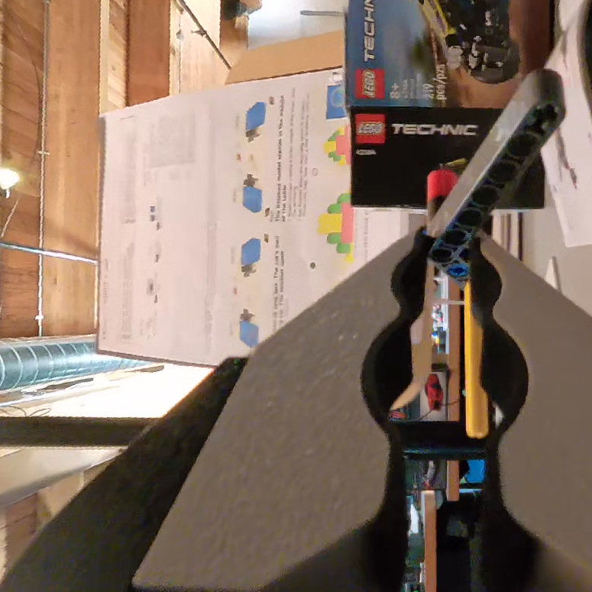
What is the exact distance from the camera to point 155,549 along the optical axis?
7.3cm

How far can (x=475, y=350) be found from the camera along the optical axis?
0.129m

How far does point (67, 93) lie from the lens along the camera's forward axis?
4.964 meters

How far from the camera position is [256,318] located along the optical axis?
0.626 m

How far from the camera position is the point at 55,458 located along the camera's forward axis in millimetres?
3817

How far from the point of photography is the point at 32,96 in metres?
4.849

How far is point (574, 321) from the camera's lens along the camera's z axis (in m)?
0.096
